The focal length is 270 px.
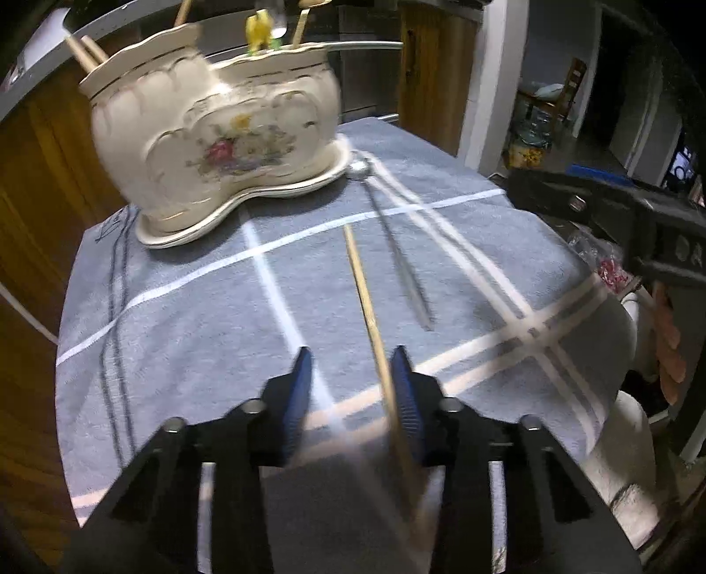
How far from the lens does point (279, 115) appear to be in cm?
13.3

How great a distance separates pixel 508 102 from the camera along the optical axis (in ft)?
2.64

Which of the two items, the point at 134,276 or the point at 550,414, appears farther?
the point at 134,276

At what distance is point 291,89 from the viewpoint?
125 mm

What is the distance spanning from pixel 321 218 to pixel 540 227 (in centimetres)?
18.3

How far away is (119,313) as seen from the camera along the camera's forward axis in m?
0.14

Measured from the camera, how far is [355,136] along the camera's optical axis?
277mm

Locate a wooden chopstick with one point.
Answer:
[366, 304]

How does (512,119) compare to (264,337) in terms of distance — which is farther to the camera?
(512,119)

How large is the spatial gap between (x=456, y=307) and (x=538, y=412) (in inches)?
3.05

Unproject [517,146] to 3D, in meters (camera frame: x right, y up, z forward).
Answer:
(0.878, 0.748, 1.074)

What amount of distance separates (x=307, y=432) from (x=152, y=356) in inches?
4.09

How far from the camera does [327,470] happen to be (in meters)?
0.10

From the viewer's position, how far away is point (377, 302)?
0.15 metres

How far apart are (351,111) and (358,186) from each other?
0.50 m

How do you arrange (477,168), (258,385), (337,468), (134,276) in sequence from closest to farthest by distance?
(337,468), (258,385), (134,276), (477,168)

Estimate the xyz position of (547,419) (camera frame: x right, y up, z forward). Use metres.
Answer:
(0.104, -0.068, 0.103)

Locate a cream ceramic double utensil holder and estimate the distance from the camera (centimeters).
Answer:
[212,132], 12.5 centimeters

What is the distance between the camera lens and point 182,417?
10.9 cm
